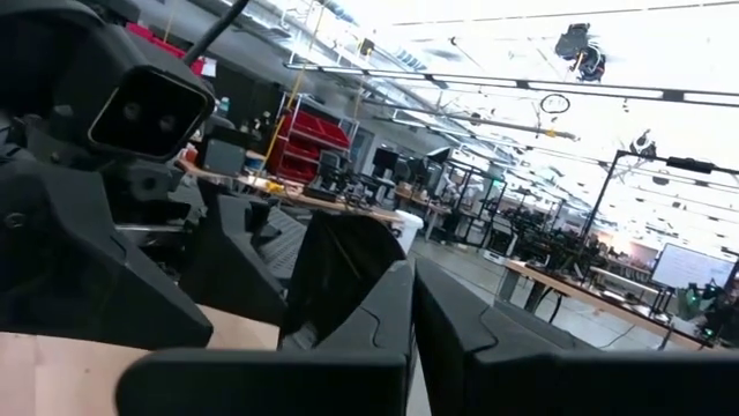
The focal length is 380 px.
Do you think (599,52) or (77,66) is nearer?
(77,66)

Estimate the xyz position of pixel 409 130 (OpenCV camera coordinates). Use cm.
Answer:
(55.0, -115.8, 541.8)

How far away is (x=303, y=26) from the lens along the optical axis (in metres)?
4.809

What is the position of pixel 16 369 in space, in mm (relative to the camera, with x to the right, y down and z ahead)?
(-320, 144, 336)

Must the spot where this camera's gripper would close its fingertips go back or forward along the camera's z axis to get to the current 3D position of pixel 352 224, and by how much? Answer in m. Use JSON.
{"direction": "forward", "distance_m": 0.036}

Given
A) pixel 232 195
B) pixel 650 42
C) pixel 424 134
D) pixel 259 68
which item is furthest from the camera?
pixel 424 134

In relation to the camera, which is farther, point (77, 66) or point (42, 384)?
point (42, 384)

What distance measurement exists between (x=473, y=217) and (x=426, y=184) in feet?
2.752

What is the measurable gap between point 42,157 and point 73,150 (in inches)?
0.51

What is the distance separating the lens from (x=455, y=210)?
214.46 inches

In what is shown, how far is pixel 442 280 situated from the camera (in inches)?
3.50

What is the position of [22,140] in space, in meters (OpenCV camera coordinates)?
(-0.164, -0.033, 0.174)

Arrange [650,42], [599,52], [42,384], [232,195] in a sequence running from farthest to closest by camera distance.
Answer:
[599,52]
[650,42]
[42,384]
[232,195]

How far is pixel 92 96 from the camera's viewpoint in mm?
170

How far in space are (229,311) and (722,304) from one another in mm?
2634

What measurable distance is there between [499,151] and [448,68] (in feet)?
4.541

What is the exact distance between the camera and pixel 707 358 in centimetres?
3.5

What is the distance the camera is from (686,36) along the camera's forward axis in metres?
3.123

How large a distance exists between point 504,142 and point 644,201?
1846 millimetres

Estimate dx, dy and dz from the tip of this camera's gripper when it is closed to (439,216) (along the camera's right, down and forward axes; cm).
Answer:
(98.5, 7.9, 537.3)

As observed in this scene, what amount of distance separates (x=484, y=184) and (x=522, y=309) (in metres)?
2.876

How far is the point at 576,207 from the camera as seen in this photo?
15.741 feet

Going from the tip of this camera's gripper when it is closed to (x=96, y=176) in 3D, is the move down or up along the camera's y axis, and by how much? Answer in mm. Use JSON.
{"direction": "up", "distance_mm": 32}

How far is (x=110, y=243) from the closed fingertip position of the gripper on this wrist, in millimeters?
105

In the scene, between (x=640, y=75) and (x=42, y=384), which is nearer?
(x=42, y=384)

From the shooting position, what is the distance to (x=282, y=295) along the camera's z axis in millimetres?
167

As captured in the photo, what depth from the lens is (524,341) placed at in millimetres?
60
